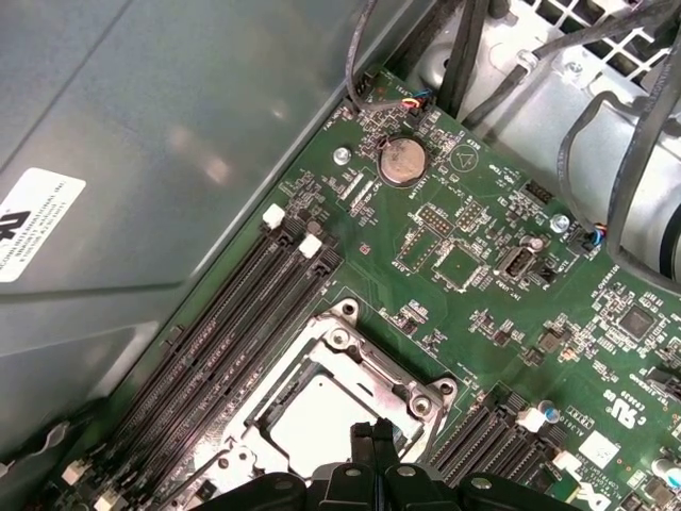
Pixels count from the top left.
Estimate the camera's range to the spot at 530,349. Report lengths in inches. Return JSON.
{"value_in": 7.2}

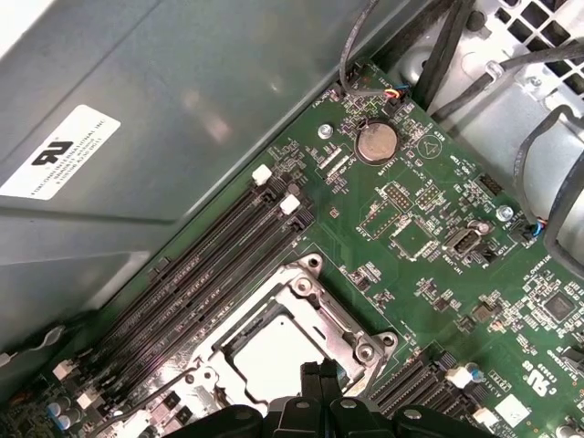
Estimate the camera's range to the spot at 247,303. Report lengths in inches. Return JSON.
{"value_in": 7.6}

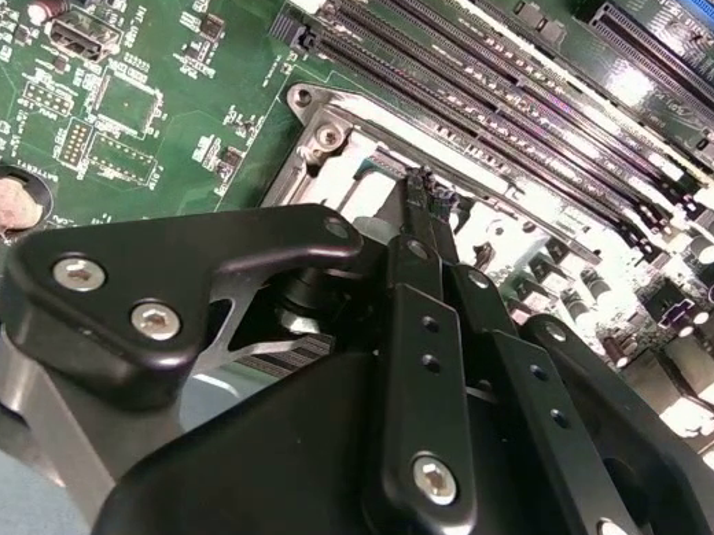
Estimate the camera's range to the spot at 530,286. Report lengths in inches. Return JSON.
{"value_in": 8.3}

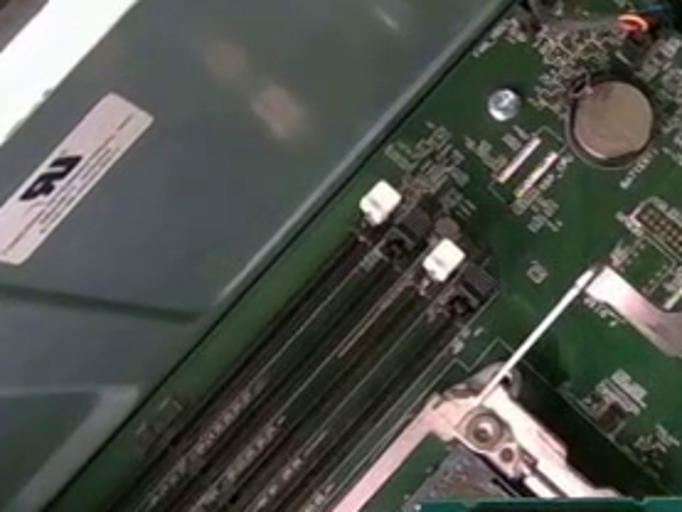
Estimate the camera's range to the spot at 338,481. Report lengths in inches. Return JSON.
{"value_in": 9.6}

